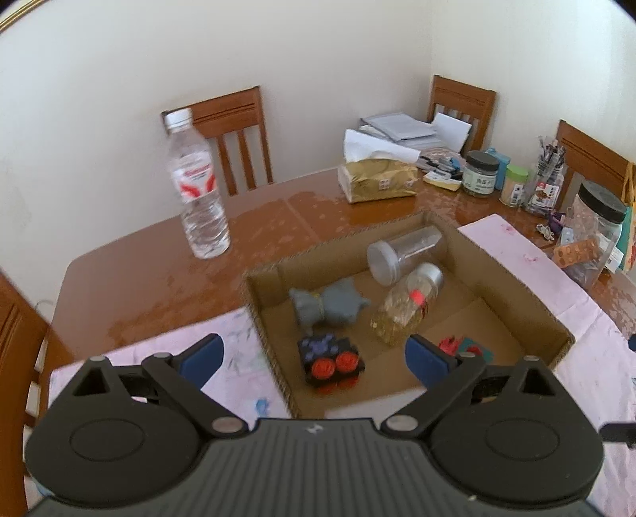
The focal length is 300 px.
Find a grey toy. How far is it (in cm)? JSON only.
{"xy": [338, 304], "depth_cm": 28.5}
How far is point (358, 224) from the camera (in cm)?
47.4
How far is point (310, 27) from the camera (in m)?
0.919
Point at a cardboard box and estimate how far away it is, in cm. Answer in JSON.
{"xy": [482, 302], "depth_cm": 30.8}
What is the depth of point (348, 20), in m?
0.948
